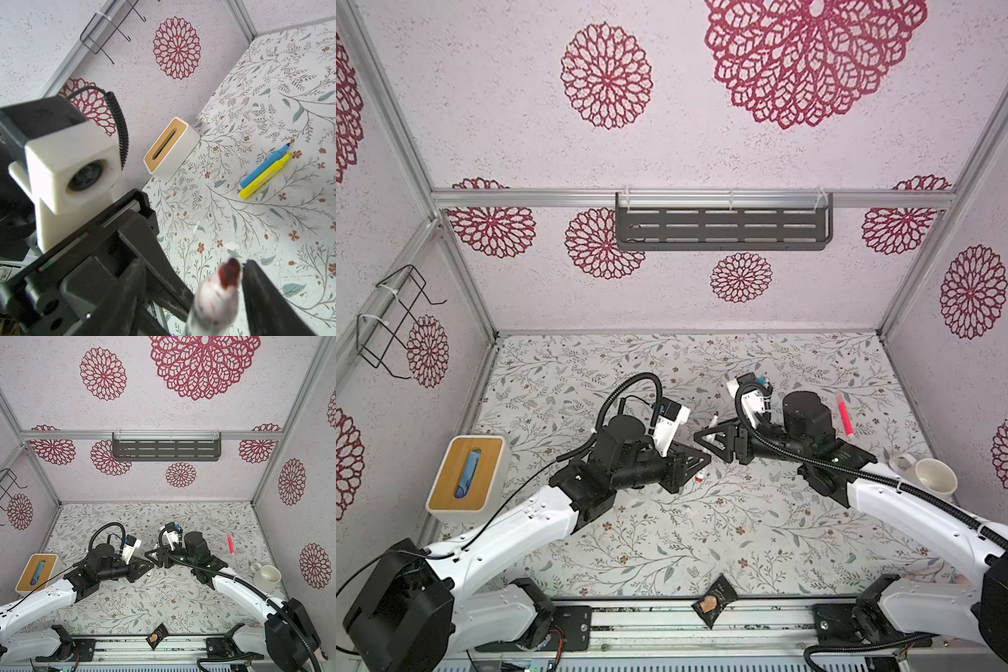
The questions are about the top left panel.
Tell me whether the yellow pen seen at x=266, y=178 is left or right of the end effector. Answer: right
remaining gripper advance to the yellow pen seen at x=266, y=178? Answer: 238 mm
